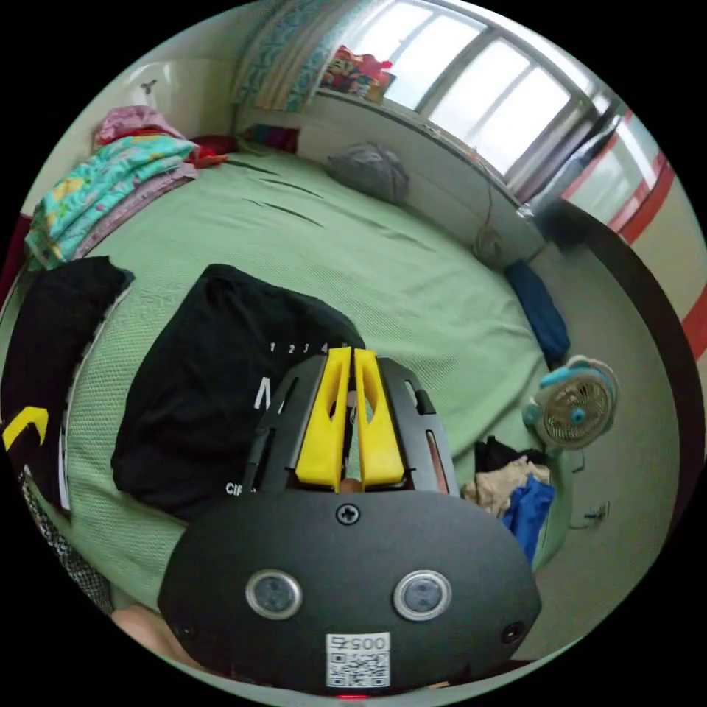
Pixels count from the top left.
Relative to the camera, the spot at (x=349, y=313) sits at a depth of 14.8 inches.
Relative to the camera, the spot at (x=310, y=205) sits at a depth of 21.4 inches.
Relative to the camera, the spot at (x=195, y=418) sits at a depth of 7.4 inches.
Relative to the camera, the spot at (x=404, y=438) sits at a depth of 2.8 inches.
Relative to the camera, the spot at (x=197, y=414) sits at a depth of 7.5 inches.
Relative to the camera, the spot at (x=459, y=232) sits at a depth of 40.6 inches.
